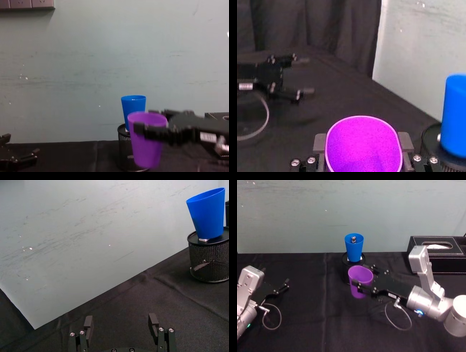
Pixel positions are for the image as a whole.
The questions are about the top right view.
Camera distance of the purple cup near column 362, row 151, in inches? 7.0 in
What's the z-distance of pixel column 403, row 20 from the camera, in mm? 899 mm
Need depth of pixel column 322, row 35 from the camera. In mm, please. 917 mm
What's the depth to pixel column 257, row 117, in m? 0.478 m
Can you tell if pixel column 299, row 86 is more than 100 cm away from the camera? No
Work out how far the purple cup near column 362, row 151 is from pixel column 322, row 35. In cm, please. 79.2 cm
